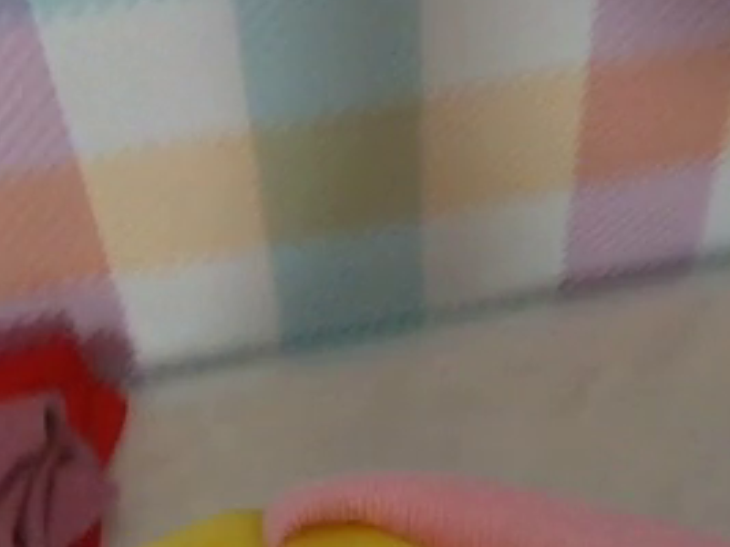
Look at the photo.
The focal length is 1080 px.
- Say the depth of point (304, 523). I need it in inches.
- 3.5 inches
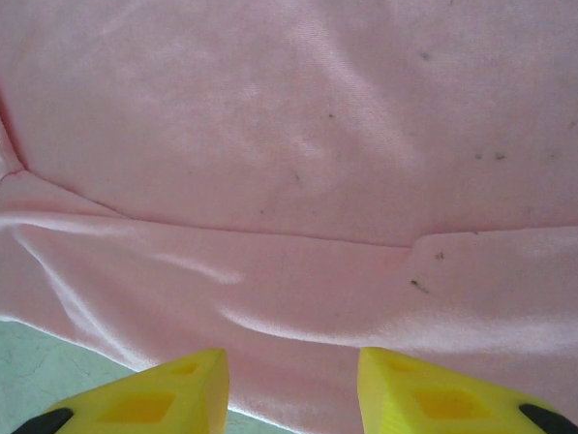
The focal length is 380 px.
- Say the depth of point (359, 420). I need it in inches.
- 6.0 inches
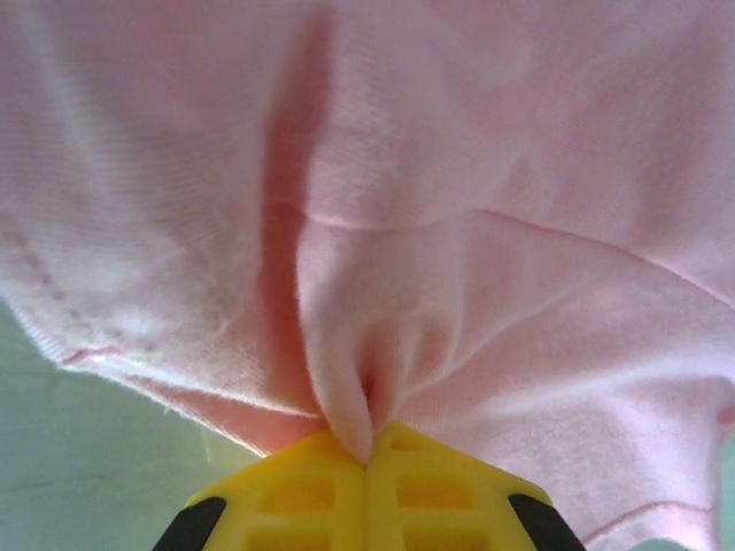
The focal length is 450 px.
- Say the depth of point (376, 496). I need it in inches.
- 2.5 inches
